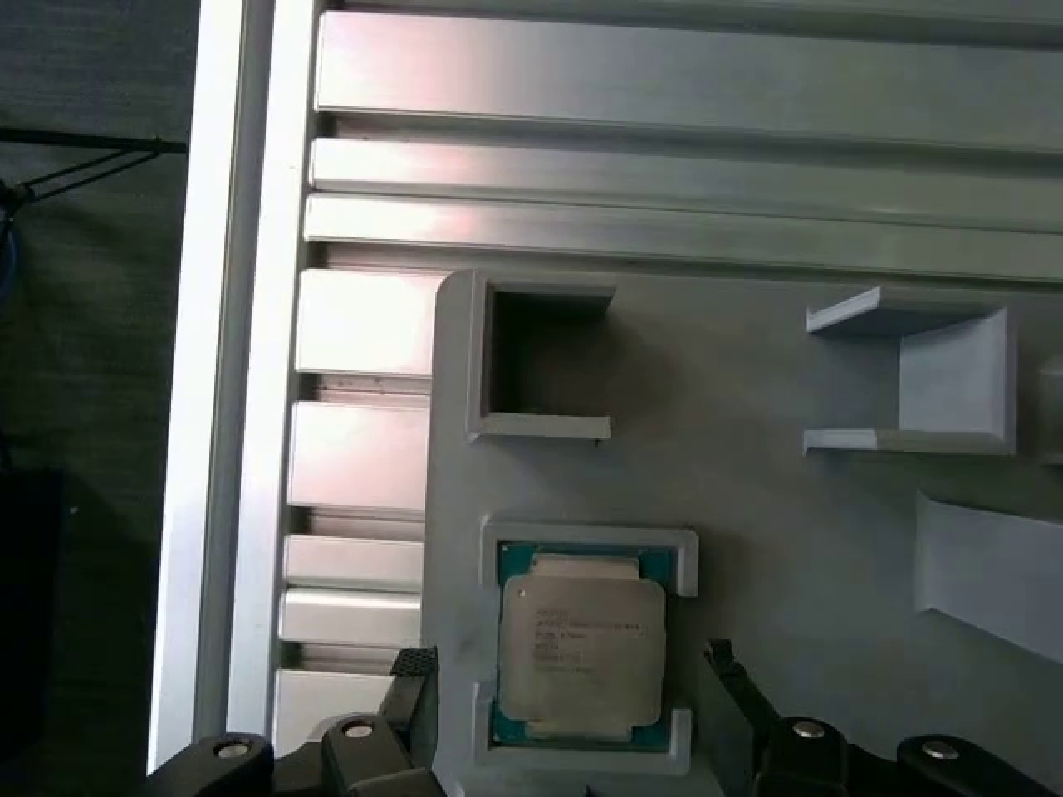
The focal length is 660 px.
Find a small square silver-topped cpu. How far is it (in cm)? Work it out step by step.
Location: (582, 663)
Endpoints: (579, 736), (586, 557)
Size in the image = √((586 − 579)² + (736 − 557)²) = 179 px
True size ≈ 4.7 cm
Depth = focal length × true size / size in the image = 660 × 4.7 / 179 = 17.3 cm
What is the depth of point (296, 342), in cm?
19.8
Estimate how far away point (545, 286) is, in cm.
15.4
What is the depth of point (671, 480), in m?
0.188
